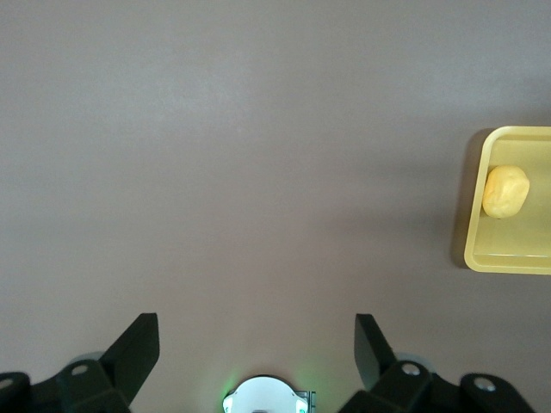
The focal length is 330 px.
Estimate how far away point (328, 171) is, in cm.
60.6
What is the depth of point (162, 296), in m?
0.693
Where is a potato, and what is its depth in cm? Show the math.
Pixel: (505, 190)
Opposite edges: (499, 219), (512, 165)
Span in pixels = sqrt((512 - 499)^2 + (219 - 165)^2) = 56 px
True span ≈ 9.1 cm
Depth = focal length * true span / span in pixels = 330 * 9.1 / 56 = 53.6 cm
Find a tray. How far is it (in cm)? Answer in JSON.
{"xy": [516, 255], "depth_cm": 61.5}
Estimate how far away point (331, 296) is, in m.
0.663
